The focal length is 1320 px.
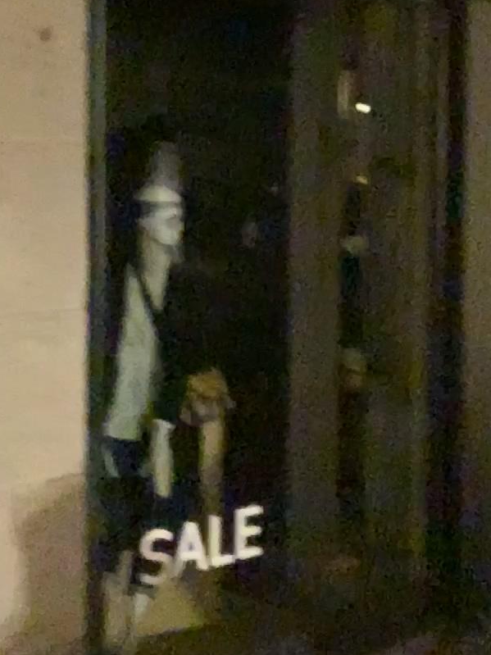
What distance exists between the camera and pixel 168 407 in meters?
4.98

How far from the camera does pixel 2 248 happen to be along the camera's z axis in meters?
3.32

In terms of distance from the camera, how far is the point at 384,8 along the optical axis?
487 cm

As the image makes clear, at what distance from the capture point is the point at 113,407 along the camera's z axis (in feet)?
15.7

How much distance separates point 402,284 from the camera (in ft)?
16.6

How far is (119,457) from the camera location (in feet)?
15.2

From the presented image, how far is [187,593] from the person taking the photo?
4618 mm

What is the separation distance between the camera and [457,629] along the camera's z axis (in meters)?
5.19
